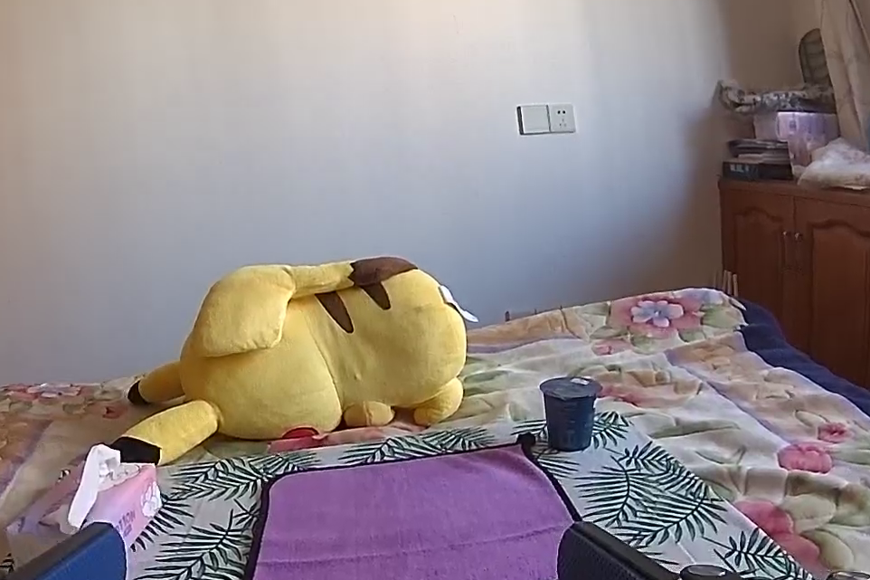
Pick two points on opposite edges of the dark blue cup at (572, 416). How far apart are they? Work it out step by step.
True size: about 7.9 cm
Edges: (569, 377), (575, 451)
Apparent size = sqrt((575 - 569)^2 + (451 - 377)^2) = 74 px
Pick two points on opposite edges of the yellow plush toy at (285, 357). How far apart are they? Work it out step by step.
True size: about 21.0 cm
Edges: (272, 265), (295, 427)
Apparent size = sqrt((295 - 272)^2 + (427 - 265)^2) = 164 px
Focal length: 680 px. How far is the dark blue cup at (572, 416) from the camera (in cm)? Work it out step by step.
Depth = focal length * true size / apparent size = 680 * 7.9 / 74 = 72.6 cm
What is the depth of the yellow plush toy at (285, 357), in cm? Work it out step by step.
Depth = focal length * true size / apparent size = 680 * 21.0 / 164 = 87.1 cm
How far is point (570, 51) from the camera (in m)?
1.680
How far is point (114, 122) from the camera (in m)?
1.687
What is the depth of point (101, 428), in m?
0.927
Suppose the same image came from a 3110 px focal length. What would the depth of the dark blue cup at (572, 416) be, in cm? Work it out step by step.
Depth = focal length * true size / apparent size = 3110 * 7.9 / 74 = 332.0 cm
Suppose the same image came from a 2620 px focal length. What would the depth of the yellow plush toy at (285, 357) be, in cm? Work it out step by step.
Depth = focal length * true size / apparent size = 2620 * 21.0 / 164 = 335.5 cm
